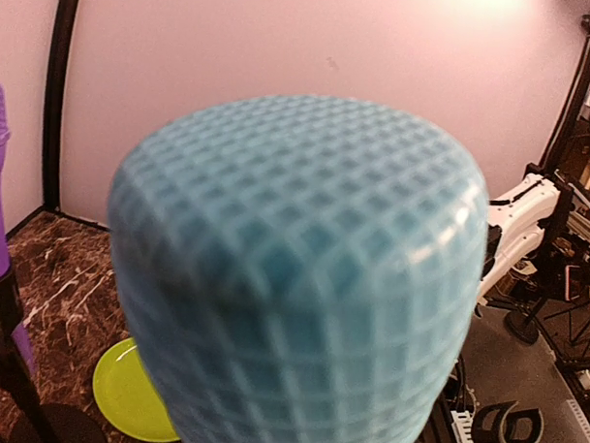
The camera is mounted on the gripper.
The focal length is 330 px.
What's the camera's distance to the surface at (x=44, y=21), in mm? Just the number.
391

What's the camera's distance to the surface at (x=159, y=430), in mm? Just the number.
288

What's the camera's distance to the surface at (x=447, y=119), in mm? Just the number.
556

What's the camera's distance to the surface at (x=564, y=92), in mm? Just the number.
516

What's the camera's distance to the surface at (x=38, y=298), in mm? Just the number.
377

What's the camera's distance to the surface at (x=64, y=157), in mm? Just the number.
573

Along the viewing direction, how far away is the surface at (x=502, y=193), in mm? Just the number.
626

